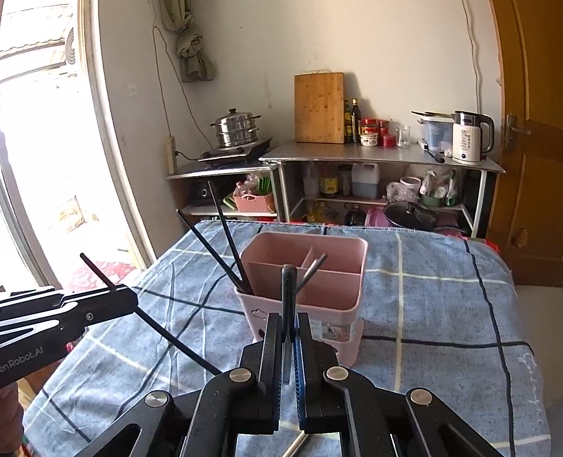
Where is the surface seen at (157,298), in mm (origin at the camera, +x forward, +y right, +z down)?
(484, -247, 136)

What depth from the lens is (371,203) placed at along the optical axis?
4.962 ft

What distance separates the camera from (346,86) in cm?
142.7

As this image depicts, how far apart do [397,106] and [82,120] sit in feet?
6.188

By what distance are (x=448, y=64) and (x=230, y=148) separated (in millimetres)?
1381

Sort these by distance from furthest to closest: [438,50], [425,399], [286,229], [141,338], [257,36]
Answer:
[257,36] → [438,50] → [286,229] → [141,338] → [425,399]

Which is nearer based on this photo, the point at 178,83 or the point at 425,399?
the point at 425,399

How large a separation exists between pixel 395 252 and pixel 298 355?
48.0cm

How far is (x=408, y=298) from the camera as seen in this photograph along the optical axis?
394 mm

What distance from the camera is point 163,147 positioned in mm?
1495

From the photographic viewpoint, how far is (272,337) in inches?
3.83

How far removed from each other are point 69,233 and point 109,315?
13.955ft

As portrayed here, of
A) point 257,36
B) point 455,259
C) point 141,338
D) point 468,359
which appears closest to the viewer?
point 468,359

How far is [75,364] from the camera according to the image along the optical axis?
33.4 cm

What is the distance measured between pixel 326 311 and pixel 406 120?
4.919 ft

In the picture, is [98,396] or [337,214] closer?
[98,396]

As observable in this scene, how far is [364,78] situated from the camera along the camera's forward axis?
4.480 ft

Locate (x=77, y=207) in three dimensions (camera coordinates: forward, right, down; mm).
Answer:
(3288, -3137, -415)

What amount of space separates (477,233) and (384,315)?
46.26 inches

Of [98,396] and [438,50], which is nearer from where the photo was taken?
[98,396]

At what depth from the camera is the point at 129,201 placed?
1395mm

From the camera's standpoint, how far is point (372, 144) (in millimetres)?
1398

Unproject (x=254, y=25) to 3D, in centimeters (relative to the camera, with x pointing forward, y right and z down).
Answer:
(139.2, -18.0, -134.1)
